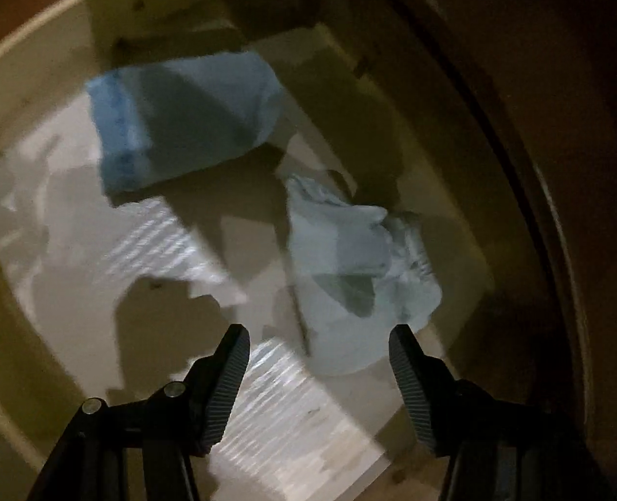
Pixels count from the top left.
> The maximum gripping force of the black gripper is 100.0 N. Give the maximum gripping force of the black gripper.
The maximum gripping force of the black gripper is 100.0 N.
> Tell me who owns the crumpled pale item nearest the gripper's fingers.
I can't tell from the photo who owns it.
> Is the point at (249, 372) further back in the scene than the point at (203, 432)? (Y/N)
Y
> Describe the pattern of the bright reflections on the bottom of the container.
The bright reflections show a series of parallel stripes.
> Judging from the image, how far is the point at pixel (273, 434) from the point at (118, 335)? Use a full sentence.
Measured point to point, the point at pixel (273, 434) and the point at (118, 335) are 10.0 cm apart.
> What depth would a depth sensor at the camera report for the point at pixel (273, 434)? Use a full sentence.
In this image, the depth of the point at pixel (273, 434) is roughly 14.8 cm.
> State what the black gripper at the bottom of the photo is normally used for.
It is normally used for grasping and holding objects.
